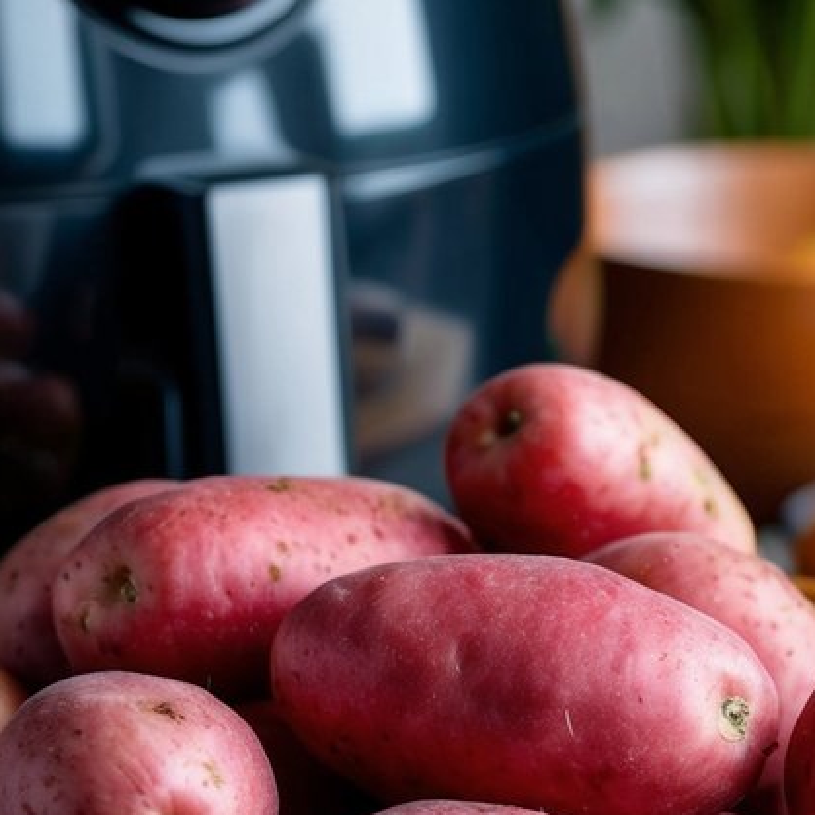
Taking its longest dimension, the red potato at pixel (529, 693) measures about 4.1 in.
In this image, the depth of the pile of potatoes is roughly 33.8 in.
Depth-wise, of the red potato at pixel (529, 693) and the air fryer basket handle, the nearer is the red potato.
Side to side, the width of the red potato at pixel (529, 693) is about 2.0 in.
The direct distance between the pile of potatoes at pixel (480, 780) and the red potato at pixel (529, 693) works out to 0.8 in.
